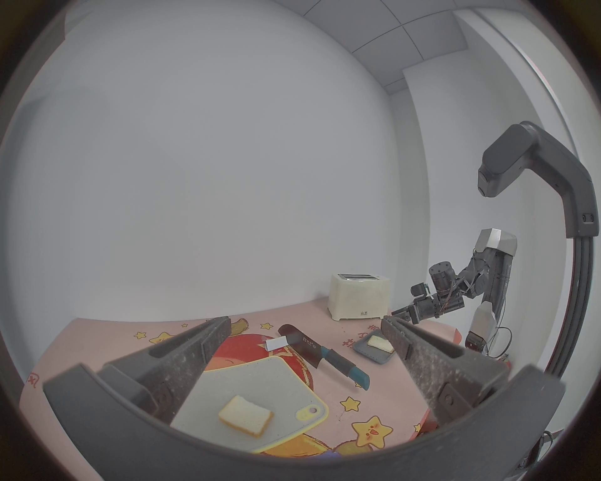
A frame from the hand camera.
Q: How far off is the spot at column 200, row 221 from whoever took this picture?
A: 436 mm
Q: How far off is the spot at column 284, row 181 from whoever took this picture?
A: 463 mm
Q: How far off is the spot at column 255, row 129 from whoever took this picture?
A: 391 mm
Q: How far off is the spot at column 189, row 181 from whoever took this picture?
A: 390 mm
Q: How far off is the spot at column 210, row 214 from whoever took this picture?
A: 438 mm
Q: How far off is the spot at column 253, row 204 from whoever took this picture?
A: 461 mm
